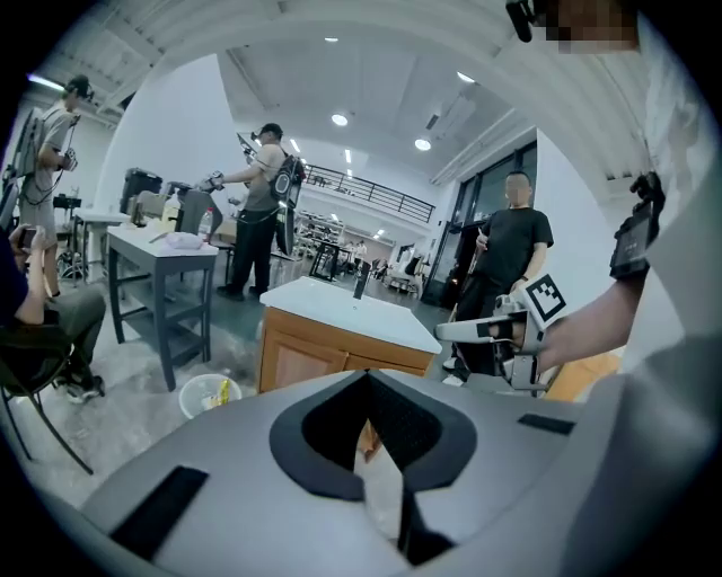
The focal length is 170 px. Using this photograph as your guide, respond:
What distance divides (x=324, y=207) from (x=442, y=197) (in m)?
4.245

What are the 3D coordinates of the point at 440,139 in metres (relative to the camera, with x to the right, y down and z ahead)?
(2.206, -4.289, 3.735)

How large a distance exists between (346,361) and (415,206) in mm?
6423

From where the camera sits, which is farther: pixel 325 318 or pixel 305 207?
pixel 305 207

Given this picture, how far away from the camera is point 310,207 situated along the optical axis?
18.564 ft

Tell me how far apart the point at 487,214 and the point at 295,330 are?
486.0 cm

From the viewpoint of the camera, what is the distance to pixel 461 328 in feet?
0.696

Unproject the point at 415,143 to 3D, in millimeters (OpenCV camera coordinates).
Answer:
(1580, -4404, 4166)

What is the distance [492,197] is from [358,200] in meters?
4.174

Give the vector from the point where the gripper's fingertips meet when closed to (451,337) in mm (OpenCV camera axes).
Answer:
(114, 16, 107)

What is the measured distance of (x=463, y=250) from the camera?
13.555 feet

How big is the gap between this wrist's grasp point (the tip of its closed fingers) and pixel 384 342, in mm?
428

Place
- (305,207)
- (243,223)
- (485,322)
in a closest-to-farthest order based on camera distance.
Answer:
(485,322), (243,223), (305,207)

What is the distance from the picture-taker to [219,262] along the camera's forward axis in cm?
174.9

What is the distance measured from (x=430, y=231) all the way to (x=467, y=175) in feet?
7.419

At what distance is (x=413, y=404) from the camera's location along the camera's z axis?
6.7 cm

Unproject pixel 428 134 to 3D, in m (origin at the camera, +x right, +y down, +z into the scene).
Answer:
(1.842, -4.403, 3.738)

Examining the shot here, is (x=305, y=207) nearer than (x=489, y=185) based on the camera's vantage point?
No

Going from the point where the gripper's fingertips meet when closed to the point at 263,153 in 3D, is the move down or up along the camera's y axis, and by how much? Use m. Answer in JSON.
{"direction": "up", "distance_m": 1.068}

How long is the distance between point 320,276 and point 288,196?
2166 millimetres

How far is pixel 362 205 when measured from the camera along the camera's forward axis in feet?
18.592

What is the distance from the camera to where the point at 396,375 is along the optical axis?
3.72 inches

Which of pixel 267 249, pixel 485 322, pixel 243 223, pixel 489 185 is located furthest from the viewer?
pixel 489 185

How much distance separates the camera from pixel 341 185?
216.84 inches

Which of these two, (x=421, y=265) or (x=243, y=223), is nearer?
(x=243, y=223)

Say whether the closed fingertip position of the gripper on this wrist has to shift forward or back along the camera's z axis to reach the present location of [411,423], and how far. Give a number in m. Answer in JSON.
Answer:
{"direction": "back", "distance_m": 0.042}

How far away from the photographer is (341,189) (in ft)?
18.238
